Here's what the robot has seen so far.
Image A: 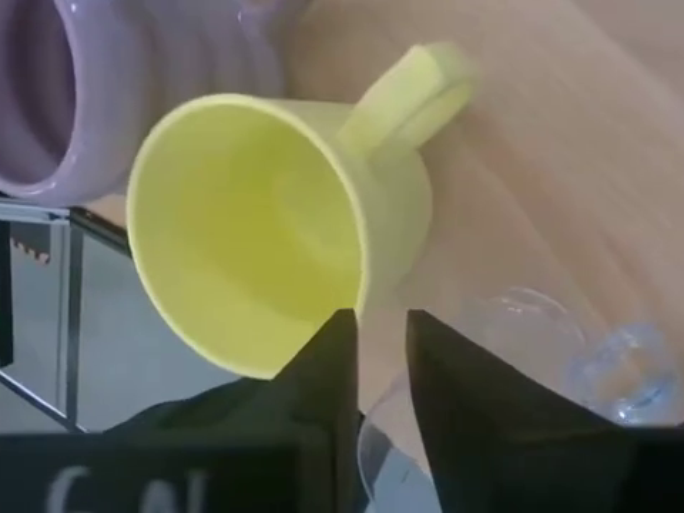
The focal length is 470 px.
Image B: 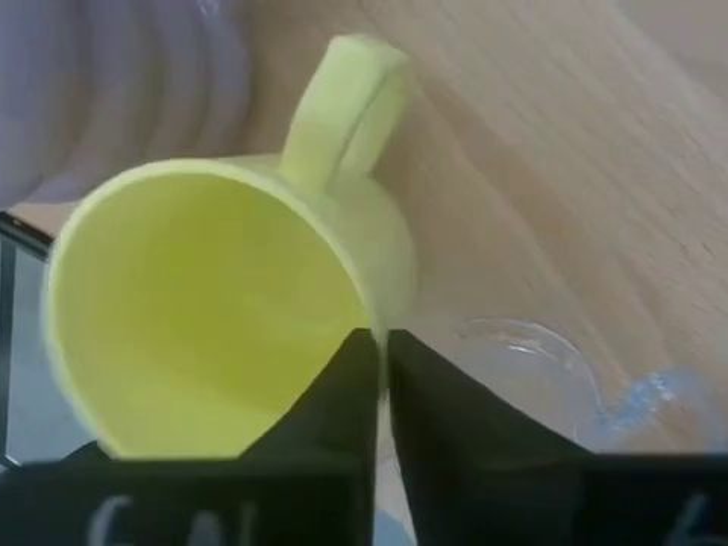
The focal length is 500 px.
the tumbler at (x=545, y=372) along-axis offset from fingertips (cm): 6.2
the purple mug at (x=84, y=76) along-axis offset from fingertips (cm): 2.2
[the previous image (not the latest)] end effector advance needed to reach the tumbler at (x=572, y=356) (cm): 7.3
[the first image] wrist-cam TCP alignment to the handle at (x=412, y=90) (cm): right 0.8 and up 5.4
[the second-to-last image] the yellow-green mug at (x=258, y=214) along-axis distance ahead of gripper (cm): 9.2
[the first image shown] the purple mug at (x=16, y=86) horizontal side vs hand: left
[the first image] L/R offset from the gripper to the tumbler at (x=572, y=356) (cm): right 8.7
